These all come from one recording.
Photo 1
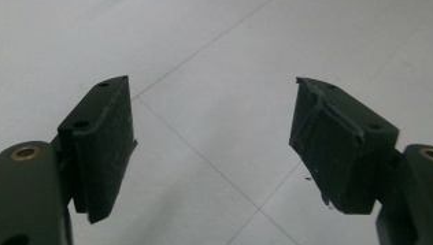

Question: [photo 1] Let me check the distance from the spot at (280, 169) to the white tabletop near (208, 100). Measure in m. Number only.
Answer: 0.056

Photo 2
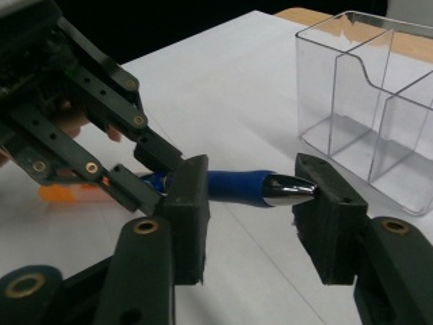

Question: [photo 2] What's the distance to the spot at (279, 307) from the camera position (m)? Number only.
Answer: 0.179

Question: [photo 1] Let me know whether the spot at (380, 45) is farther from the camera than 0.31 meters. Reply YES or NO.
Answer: NO

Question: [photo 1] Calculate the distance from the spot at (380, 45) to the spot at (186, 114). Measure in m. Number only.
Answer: 0.144

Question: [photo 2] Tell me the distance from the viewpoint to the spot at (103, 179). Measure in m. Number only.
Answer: 0.148

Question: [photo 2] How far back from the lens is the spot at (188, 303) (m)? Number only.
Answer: 0.192

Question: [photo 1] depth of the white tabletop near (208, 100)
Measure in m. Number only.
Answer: 0.176

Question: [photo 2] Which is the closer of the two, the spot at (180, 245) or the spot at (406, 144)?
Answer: spot at (180, 245)

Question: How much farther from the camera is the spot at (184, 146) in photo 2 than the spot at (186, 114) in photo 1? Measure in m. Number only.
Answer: 0.142

